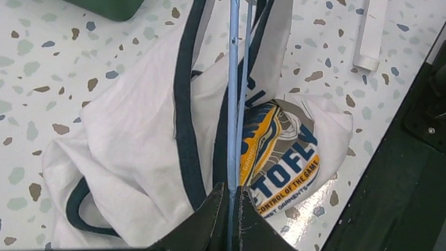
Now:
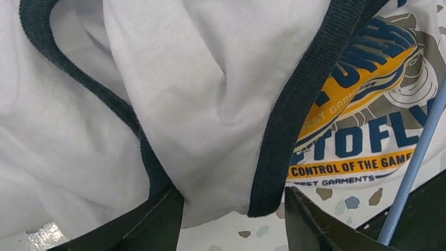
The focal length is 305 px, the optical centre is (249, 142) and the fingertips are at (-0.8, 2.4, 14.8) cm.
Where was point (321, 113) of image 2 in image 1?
[241, 173]
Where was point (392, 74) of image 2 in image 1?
[269, 129]
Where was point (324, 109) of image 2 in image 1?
[241, 170]
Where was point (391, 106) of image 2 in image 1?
[289, 141]
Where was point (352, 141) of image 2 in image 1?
[279, 173]
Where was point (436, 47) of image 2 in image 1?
[287, 100]
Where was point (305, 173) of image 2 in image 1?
[265, 208]
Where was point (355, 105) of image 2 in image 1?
[265, 154]
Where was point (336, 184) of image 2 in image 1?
[287, 204]
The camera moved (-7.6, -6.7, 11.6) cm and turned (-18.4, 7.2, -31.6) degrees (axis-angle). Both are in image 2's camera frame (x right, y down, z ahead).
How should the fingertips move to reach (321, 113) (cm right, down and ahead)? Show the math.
Same point in image 1: (241, 173)
Lens distortion: small
Corrected for the turn = (241, 173) rotated by (18.4, -7.2, 31.6) degrees = (215, 59)
Shift in x = 215 - 321 = -106 px
Pixels from centre = 215 - 249 = -34 px
Depth = (focal length * move right - pixels from centre * move ahead) / shift = (305 * (-7.6) - (-34) * 11.6) / (-106) = (-2318 - (-394.4)) / (-106) = -1923.6 / (-106) = 18.1 cm
Right of the camera = (x - centre x) * depth / focal length = (321 - 249) * 18.1 / 305 = 4.3 cm
Down from the camera = (y - centre y) * depth / focal length = (113 - 142) * 18.1 / 305 = -1.7 cm
From the fingertips = (right, down, depth) - fingertips = (4.3, -1.7, 18.1) - (-0.8, 2.4, 14.8) = (5.1, -4.1, 3.3) cm
Between the fingers? no
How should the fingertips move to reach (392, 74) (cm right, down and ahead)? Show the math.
Same point in image 1: (269, 129)
Lens distortion: small
Corrected for the turn = (269, 129) rotated by (18.4, -7.2, 31.6) degrees = (264, 34)
Shift in x = 264 - 392 = -128 px
Pixels from centre = 264 - 249 = 15 px
Depth = (focal length * move right - pixels from centre * move ahead) / shift = (305 * (-7.6) - 15 * 11.6) / (-128) = (-2318 - 174) / (-128) = -2492 / (-128) = 19.5 cm
Right of the camera = (x - centre x) * depth / focal length = (392 - 249) * 19.5 / 305 = 9.1 cm
Down from the camera = (y - centre y) * depth / focal length = (74 - 142) * 19.5 / 305 = -4.3 cm
From the fingertips = (right, down, depth) - fingertips = (9.1, -4.3, 19.5) - (-0.8, 2.4, 14.8) = (9.9, -6.7, 4.7) cm
Between the fingers? no
